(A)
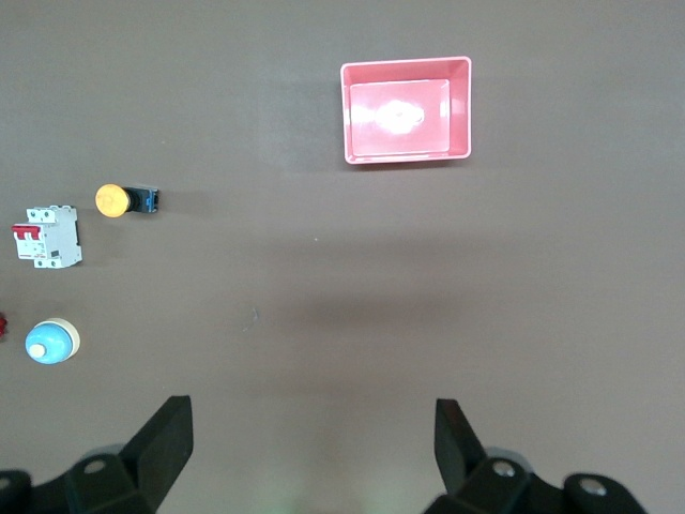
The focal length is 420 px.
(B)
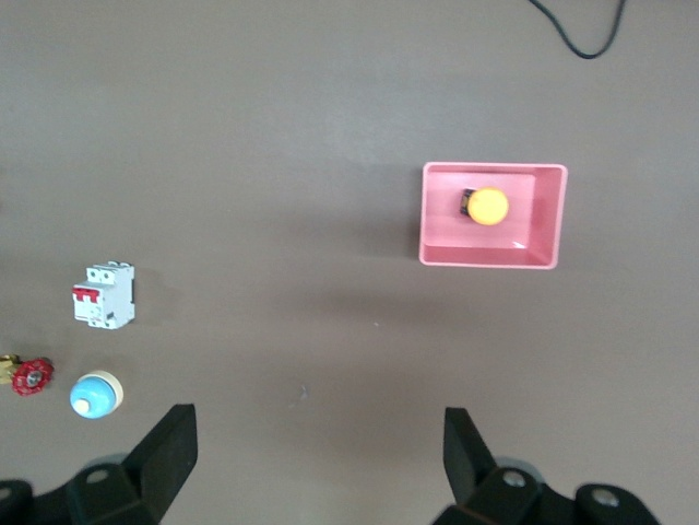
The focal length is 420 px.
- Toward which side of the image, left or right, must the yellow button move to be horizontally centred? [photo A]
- right
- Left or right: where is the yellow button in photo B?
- right
